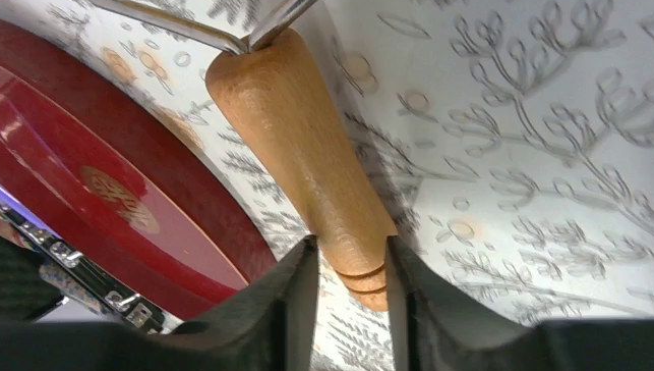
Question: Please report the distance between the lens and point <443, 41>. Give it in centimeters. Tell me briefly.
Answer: Somewhere near 10.6 centimeters.

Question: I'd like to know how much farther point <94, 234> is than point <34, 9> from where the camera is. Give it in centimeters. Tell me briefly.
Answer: Around 24.1 centimeters, I think.

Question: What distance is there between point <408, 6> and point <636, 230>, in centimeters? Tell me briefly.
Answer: Straight line: 8.6 centimeters.

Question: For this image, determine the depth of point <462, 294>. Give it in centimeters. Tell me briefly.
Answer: Close to 9.1 centimeters.

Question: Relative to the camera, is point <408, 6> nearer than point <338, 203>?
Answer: yes

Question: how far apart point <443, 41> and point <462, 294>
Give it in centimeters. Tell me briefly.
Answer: Looks like 6.0 centimeters.

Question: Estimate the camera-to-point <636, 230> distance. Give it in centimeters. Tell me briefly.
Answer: 11.5 centimeters.

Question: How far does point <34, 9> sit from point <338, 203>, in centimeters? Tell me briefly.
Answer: Somewhere around 17.2 centimeters.

